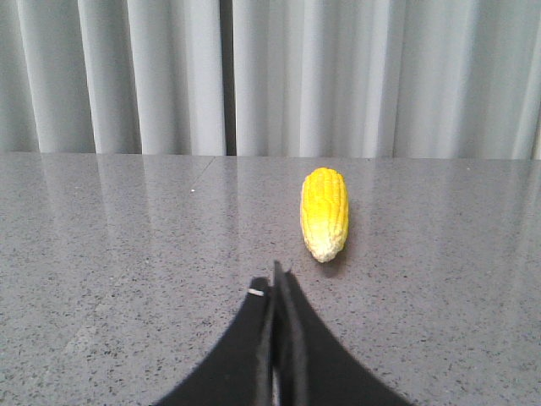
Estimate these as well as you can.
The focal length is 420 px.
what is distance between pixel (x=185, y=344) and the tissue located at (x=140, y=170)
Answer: I can't answer that: there isn't a tissue in the photo.
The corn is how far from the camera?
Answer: roughly 38.0 cm
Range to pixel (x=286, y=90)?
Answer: roughly 73.8 cm
